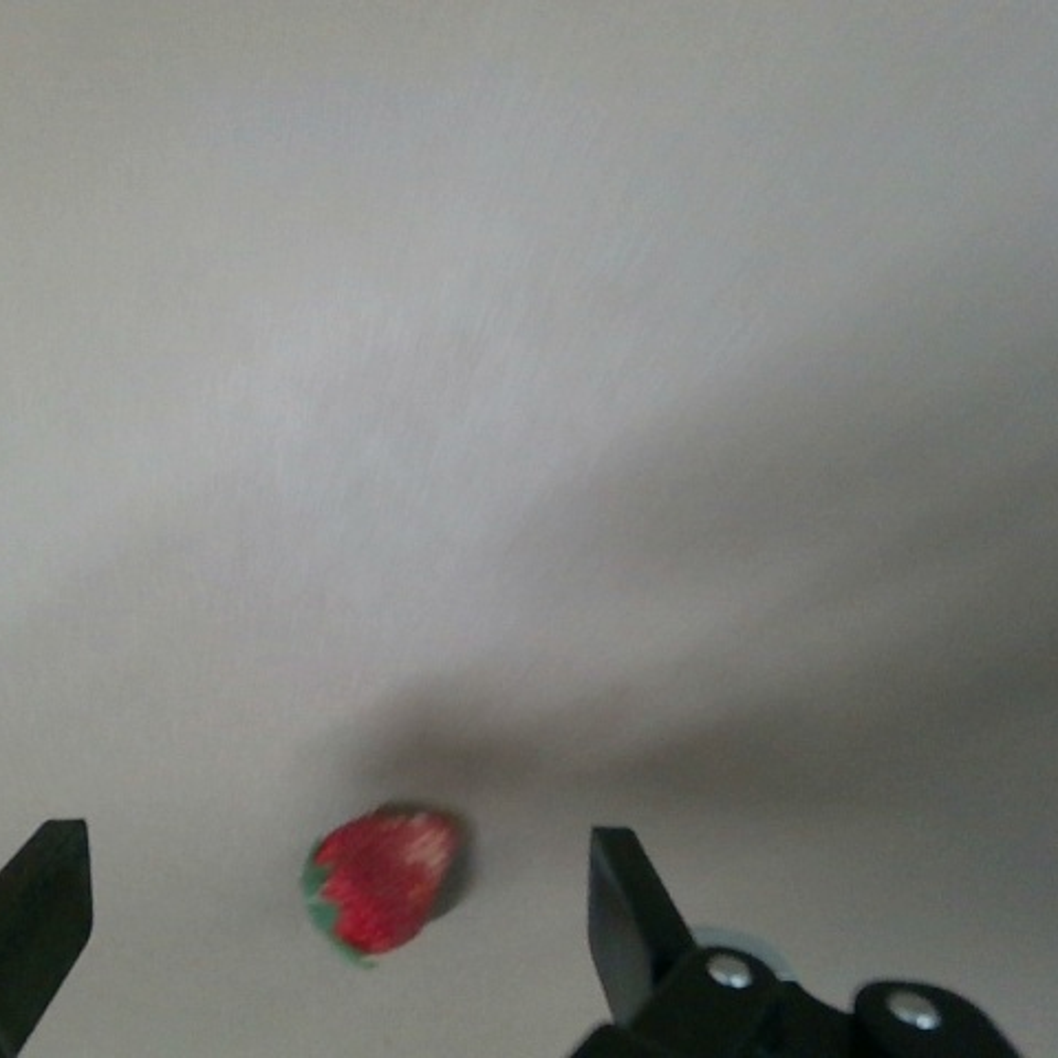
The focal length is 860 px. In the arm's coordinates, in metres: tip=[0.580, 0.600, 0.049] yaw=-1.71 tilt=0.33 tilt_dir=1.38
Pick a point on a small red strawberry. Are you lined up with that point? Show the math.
Small red strawberry: at (380, 876)
Where the gripper would land: (426, 750)
Error right in the picture ≈ -0.006 m
Error up in the picture ≈ -0.024 m
Picture right, in the arm's axes = (cos(yaw), sin(yaw)) = (cos(-1.71), sin(-1.71)) = (-0.139, -0.990)
Picture up, in the arm's axes = (-sin(yaw), cos(yaw)) = (0.990, -0.139)
Move = error right · picture right + error up · picture up = -0.006 · (-0.139, -0.990) + (-0.024) · (0.990, -0.139) = (-0.023, 0.009) m
New position = tip + move = (0.580, 0.600) + (-0.023, 0.009) = (0.557, 0.609) m
Length of the move = √((-0.023)² + 0.009²) = 0.025 m
Lined up (within 0.02 m)? 0.025 ≥ 0.02, so no
